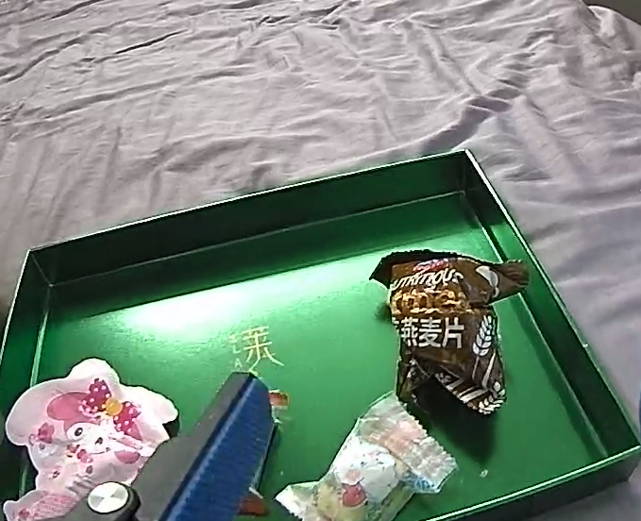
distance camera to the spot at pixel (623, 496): 20.6 centimeters
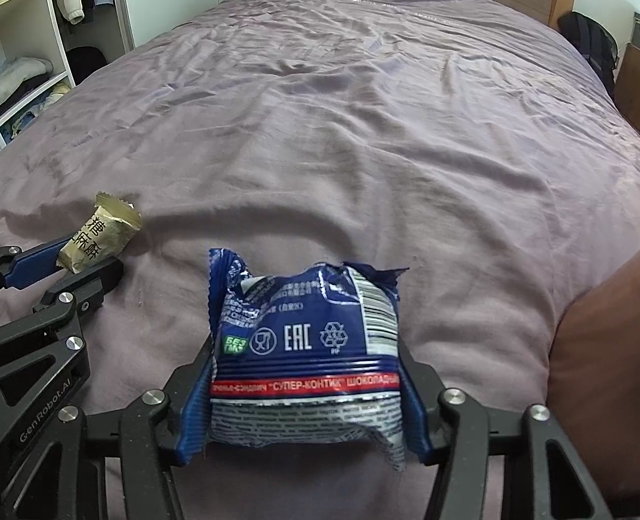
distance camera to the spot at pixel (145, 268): 13.9 centimeters
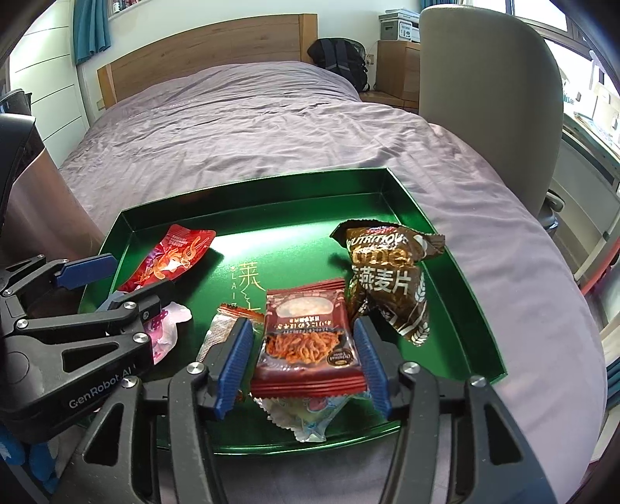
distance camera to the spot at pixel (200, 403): 6.1 centimeters
